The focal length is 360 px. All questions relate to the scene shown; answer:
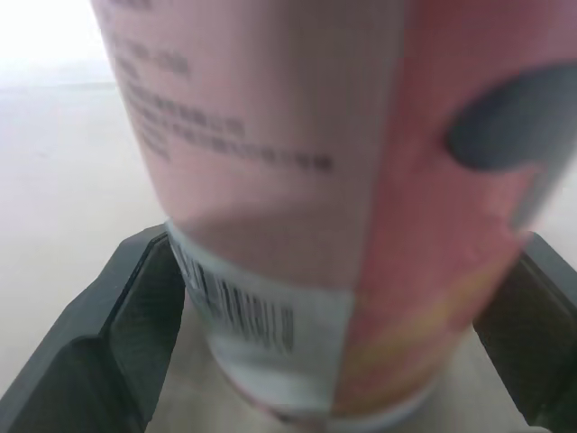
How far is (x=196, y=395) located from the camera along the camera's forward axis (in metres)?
0.081

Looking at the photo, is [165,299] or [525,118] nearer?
[525,118]

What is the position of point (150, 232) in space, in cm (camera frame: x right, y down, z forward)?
(-3.1, 0.3, 7.8)

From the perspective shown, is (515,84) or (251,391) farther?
(251,391)

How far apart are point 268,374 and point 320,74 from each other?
2.03 inches

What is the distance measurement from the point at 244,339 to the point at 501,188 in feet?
0.149

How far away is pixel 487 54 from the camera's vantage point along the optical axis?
0.124ft

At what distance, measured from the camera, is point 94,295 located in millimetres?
60

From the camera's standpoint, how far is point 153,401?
67 mm

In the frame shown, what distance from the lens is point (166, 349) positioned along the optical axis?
0.239 ft

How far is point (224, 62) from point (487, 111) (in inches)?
1.30

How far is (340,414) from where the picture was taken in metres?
0.069

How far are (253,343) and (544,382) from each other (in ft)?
0.169

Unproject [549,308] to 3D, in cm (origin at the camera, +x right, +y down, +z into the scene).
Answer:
(4.4, 1.6, 6.0)

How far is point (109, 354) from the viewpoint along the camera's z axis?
0.056m

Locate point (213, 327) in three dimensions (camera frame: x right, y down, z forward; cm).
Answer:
(-1.4, 2.0, 6.3)

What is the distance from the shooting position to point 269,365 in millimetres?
62

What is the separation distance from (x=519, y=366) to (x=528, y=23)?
0.198 feet

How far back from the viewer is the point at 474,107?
4.4 cm

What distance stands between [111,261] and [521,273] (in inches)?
3.04
